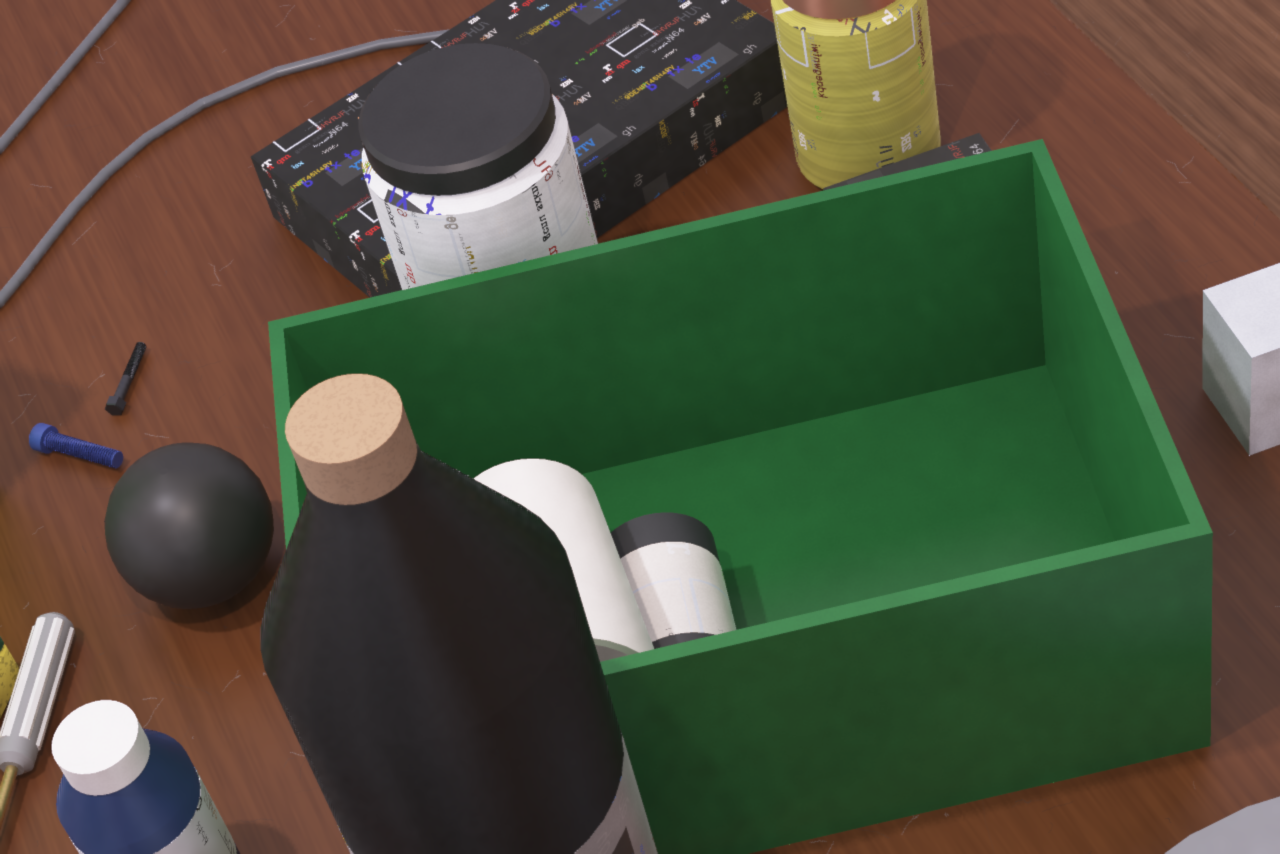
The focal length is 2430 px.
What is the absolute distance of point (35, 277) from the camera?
114.3 centimetres

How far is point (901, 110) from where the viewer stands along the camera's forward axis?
1047 millimetres

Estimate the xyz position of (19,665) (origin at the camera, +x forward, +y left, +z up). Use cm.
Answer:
(98.4, 25.1, -9.7)

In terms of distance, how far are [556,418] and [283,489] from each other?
0.489ft

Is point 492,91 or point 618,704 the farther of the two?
point 492,91

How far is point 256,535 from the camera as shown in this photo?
3.143 feet

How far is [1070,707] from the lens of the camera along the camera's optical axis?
83.4 cm

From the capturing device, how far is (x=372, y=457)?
0.60 m

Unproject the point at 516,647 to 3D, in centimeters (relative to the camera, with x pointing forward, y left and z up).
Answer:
(63.7, 3.2, -5.8)

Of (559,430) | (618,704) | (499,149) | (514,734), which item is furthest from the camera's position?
(559,430)

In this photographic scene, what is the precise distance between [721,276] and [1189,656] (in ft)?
0.76

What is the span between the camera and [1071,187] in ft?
3.50

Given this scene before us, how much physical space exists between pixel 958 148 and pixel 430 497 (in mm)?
494

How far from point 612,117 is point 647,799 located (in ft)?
1.21

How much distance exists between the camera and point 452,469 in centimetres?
64.3

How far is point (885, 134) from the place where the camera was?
1052 mm
